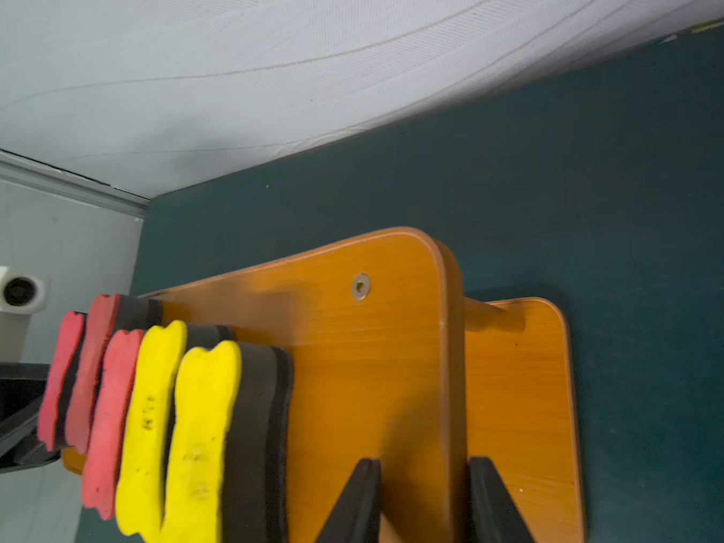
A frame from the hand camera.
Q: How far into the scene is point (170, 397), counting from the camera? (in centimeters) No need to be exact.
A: It's about 13 cm away.
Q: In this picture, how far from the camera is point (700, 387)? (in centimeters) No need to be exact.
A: Looks like 15 cm.
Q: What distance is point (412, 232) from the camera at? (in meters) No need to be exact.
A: Maybe 0.10 m.
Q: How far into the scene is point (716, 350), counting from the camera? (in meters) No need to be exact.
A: Depth: 0.15 m.
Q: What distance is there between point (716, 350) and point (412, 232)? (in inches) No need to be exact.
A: About 7 in apart.
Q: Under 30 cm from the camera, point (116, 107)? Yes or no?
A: No.
